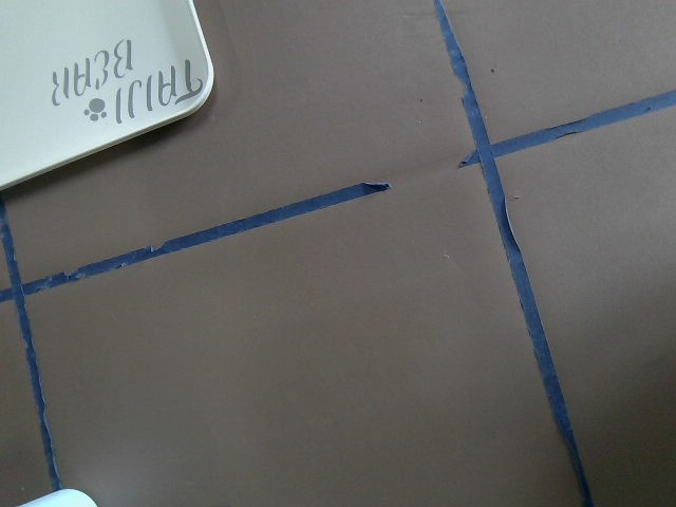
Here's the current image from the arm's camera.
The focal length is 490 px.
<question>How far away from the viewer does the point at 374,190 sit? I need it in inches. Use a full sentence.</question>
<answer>Measured from the camera, the point at 374,190 is 14.4 inches away.</answer>
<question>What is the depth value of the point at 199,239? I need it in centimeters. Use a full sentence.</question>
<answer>The point at 199,239 sits 38.8 centimeters from the camera.</answer>
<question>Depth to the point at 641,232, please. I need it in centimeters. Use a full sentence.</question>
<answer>The camera sees the point at 641,232 at a depth of 33.5 centimeters.</answer>
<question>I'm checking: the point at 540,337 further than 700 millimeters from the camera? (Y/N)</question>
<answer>N.</answer>
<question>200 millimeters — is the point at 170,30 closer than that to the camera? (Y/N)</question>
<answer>N.</answer>
